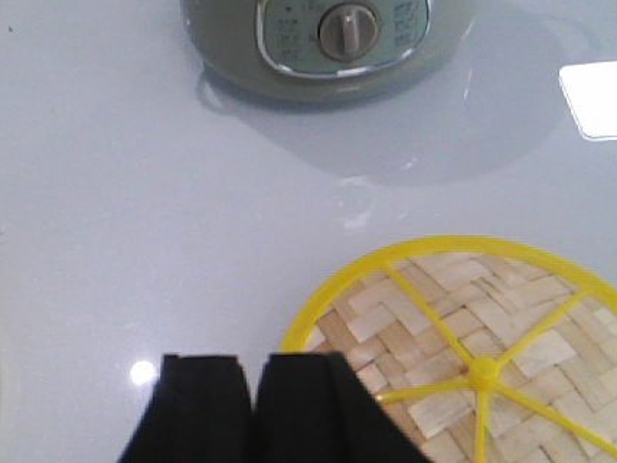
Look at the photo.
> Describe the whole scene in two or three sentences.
A greenish-grey appliance with a control dial sits on a shiny pale surface at the top of the view. At the lower right is a round woven item with a yellow rim and yellow spokes, and a white object with a dark edge is partly visible at the upper right. Dark gripper fingers reach in from the bottom edge.
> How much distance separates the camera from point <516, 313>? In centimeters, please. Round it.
40 centimetres
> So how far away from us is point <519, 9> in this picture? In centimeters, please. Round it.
64 centimetres
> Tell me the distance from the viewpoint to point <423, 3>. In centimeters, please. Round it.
49 centimetres
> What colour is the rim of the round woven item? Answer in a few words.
Bright yellow
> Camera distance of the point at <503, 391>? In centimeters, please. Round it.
37 centimetres
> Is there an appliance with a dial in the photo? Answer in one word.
Yes
